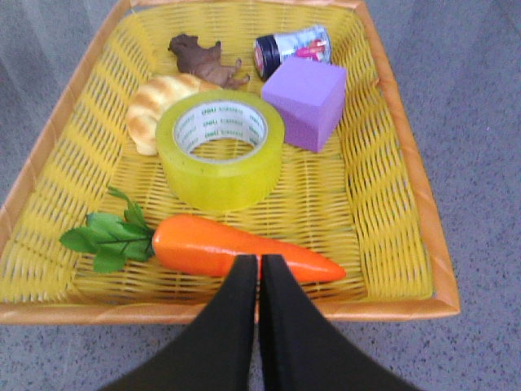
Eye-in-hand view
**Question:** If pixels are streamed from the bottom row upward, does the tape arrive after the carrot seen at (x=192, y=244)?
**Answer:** yes

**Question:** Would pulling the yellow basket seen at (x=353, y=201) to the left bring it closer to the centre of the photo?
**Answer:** yes

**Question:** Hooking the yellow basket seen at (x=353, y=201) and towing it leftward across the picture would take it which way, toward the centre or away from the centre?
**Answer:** toward the centre

